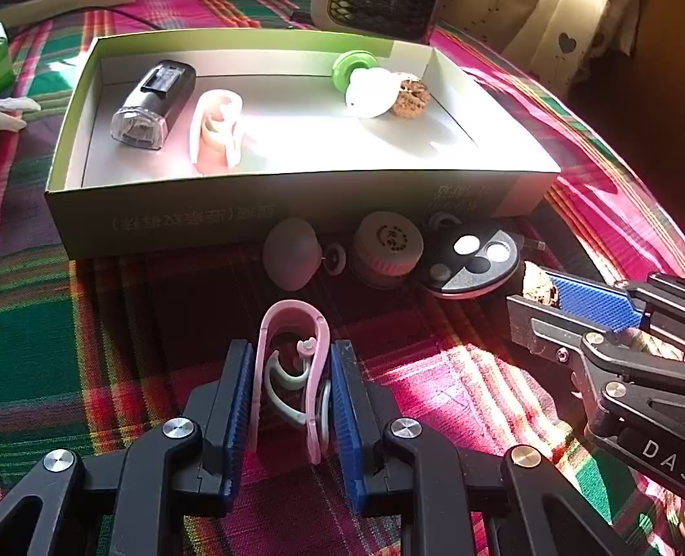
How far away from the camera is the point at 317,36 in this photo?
0.23m

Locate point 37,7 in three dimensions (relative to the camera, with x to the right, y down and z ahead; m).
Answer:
(-0.302, -0.276, 0.240)

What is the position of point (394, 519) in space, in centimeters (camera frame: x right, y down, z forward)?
(1.9, 7.7, 10.9)

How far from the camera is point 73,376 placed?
0.347 ft

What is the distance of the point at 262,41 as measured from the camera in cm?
21.6

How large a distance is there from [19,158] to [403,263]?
0.645 feet

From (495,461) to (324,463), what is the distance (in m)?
0.06

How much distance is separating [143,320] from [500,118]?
22.7 cm

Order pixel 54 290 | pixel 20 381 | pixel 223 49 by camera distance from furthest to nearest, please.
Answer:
pixel 223 49 > pixel 54 290 > pixel 20 381

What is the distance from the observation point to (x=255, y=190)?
130 millimetres

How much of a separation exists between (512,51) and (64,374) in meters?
0.94

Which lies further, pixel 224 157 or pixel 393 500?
pixel 224 157

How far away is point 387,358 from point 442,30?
483mm

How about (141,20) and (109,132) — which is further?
(141,20)

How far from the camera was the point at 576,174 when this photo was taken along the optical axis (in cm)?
28.1

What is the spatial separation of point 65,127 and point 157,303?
0.269 feet

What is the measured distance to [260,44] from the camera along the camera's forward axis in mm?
217

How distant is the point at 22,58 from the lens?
0.668 ft

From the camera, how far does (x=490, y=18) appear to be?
0.65 m

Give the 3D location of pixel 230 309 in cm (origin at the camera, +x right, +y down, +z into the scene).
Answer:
(-4.0, 1.1, 13.7)

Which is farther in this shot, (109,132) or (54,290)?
(109,132)

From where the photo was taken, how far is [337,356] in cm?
11.2

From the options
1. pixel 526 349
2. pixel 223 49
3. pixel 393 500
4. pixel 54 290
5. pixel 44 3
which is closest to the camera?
pixel 393 500
